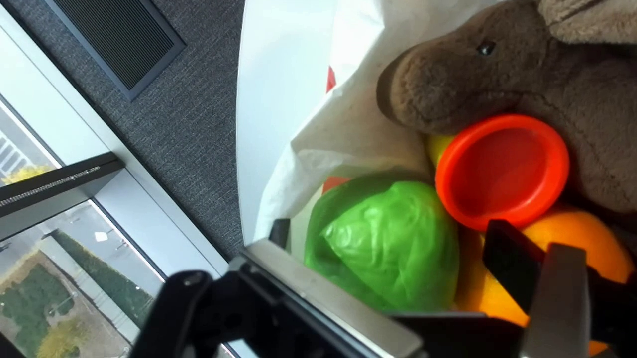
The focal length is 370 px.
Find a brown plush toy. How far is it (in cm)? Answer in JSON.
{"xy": [536, 61], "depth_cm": 13.2}
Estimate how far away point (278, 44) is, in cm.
20.2
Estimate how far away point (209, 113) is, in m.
1.01
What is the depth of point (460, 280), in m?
0.17
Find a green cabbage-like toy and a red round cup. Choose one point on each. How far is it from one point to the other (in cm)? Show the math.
Green cabbage-like toy: at (381, 242), depth ≈ 15.3 cm
Red round cup: at (503, 165), depth ≈ 15.0 cm
Offset in the image plane ≈ 5.9 cm
Depth offset = 15.3 - 15.0 = 0.3 cm
Straight-line distance = √(offset in the image plane² + depth offset²) = √(5.9² + 0.3²) = 5.9 cm
